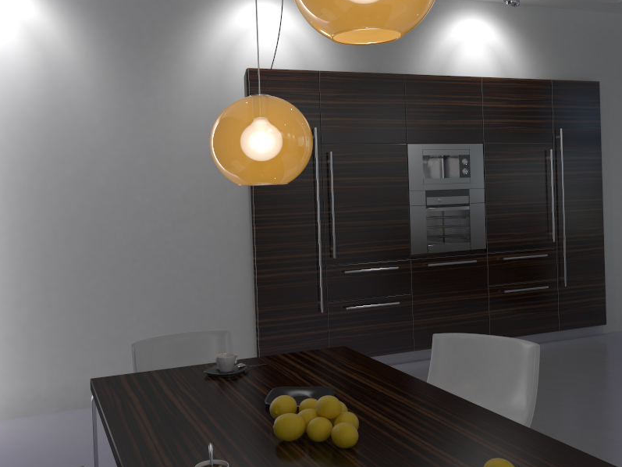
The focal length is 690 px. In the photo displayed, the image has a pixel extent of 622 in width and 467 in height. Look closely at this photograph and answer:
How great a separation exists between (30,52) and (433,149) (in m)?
3.32

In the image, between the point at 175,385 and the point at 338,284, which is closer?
the point at 175,385

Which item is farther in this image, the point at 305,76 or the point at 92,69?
the point at 305,76

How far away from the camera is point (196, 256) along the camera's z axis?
17.5 ft

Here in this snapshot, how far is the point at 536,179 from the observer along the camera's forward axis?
6.48m

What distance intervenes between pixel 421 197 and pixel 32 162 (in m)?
3.15

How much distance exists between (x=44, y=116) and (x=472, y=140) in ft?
11.8

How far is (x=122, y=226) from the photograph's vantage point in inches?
202

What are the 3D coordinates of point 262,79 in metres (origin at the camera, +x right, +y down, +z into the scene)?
(-0.38, -1.22, 5.43)

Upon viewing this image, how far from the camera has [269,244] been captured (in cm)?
551

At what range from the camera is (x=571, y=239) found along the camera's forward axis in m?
6.67

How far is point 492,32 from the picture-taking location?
20.7 ft

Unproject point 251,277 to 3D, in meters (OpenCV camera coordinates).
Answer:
(-0.47, 0.35, 5.52)

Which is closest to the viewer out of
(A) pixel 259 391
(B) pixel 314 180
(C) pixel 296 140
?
(C) pixel 296 140

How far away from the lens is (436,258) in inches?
240

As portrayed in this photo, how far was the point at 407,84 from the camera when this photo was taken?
19.4ft

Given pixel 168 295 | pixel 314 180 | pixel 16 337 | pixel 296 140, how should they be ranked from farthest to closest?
pixel 314 180
pixel 168 295
pixel 16 337
pixel 296 140

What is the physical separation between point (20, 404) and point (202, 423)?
3.27 m

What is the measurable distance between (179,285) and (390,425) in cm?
343

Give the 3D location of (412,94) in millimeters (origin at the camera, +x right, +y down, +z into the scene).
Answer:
(878, -1206, 5945)

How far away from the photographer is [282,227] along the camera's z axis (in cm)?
554

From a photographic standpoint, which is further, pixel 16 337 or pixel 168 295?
pixel 168 295

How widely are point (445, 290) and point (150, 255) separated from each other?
8.50 ft
